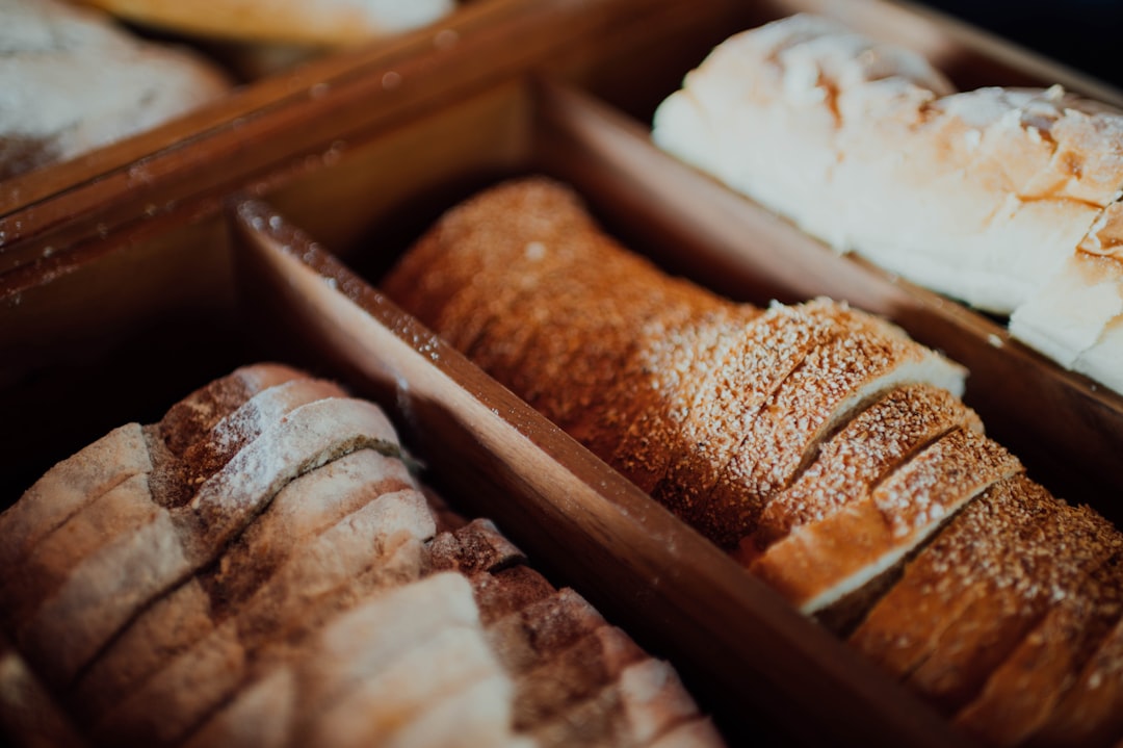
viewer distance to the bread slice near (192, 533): 33.7 centimeters
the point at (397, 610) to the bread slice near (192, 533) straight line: 7.4 centimeters
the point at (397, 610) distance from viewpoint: 31.0 centimeters
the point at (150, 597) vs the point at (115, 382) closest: the point at (150, 597)
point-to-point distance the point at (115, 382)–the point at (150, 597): 15.3 centimeters
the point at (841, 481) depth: 34.8 centimeters
